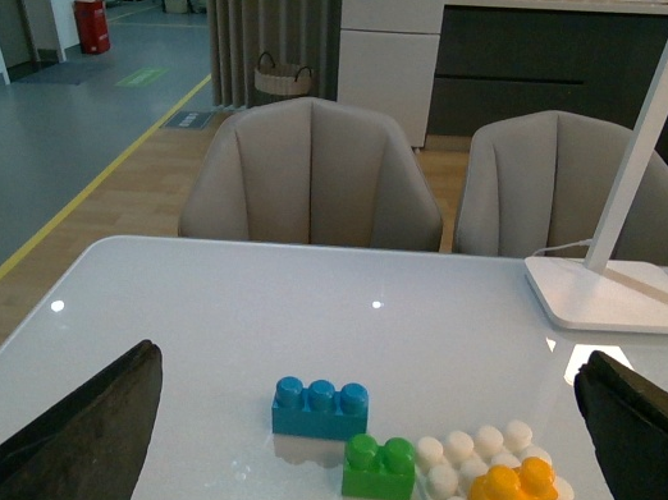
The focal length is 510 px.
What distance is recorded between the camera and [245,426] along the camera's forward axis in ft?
1.72

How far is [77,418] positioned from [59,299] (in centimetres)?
72.3

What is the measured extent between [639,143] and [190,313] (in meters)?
0.65

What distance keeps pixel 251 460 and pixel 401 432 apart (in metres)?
0.15

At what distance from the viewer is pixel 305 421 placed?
497 millimetres

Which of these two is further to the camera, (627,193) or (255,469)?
(627,193)

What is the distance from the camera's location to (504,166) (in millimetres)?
935

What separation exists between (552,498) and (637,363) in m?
0.32

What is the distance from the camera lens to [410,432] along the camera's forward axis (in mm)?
526

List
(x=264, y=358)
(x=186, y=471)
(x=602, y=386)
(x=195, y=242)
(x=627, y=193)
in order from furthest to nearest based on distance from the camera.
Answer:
(x=195, y=242) > (x=627, y=193) > (x=264, y=358) > (x=186, y=471) > (x=602, y=386)

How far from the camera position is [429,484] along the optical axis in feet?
1.48

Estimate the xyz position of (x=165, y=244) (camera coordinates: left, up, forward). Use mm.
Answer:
(283, 8, 851)

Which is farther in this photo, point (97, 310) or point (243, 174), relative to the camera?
point (243, 174)

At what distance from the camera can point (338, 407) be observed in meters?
0.50

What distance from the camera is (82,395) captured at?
0.08m

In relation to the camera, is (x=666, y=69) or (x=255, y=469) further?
(x=666, y=69)

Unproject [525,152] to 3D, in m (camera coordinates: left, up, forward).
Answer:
(-0.351, 0.178, 0.944)

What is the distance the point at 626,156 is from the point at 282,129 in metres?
0.56

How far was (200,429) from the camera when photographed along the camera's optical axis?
20.40 inches

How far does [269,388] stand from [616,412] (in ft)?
1.69

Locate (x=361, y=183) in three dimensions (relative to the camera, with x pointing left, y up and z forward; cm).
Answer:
(-5.0, 12.3, 94.8)

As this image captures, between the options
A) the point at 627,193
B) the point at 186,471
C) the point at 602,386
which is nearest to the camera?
the point at 602,386

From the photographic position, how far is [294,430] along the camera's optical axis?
0.51 meters
